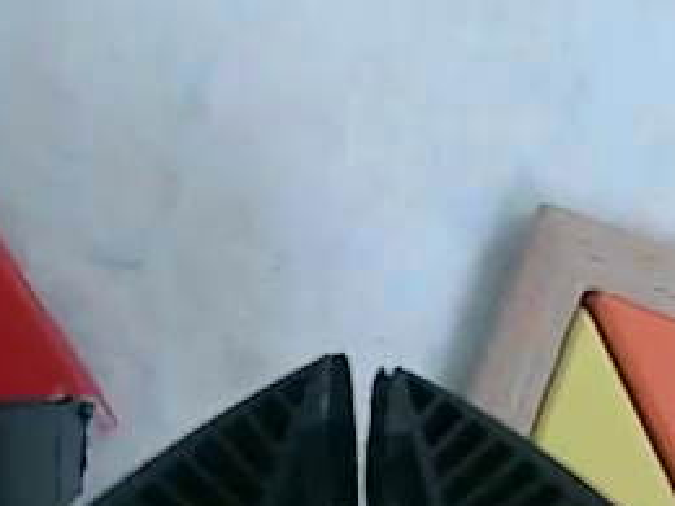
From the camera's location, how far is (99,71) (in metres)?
0.19

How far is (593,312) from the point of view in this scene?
0.559ft

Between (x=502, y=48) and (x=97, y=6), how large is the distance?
0.07 metres

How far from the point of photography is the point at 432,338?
0.585 ft

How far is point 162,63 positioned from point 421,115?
43 mm

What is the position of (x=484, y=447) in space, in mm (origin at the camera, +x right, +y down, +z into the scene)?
(14, 19, 113)

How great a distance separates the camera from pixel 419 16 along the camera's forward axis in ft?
0.61

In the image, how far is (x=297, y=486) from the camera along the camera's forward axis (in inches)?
4.64

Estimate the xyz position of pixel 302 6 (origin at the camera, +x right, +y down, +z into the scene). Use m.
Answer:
(-0.006, -0.040, 0.187)

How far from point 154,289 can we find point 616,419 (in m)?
0.07

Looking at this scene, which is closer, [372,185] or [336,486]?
[336,486]

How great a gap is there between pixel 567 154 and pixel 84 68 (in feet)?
0.26

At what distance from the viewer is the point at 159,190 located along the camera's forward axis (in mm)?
187

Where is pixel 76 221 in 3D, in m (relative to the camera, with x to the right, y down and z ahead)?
(-0.041, -0.005, 0.188)

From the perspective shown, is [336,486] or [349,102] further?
[349,102]

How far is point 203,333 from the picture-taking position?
18.3cm

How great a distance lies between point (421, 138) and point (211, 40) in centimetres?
3.8

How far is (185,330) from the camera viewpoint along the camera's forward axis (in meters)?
0.18

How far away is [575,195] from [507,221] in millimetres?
11

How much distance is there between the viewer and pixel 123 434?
183mm
